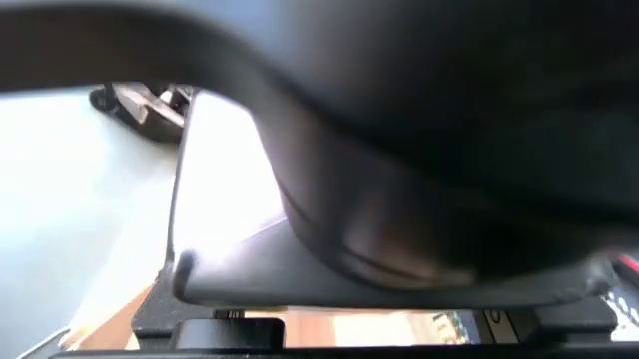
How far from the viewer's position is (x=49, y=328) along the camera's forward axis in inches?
36.98

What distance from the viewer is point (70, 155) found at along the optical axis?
39.99 inches

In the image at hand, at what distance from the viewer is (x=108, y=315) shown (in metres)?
0.86

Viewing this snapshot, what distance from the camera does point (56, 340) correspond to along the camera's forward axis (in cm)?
92.4

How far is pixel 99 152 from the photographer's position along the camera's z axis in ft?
3.59

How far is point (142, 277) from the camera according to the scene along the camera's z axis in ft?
2.72

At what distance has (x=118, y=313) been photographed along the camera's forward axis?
839mm
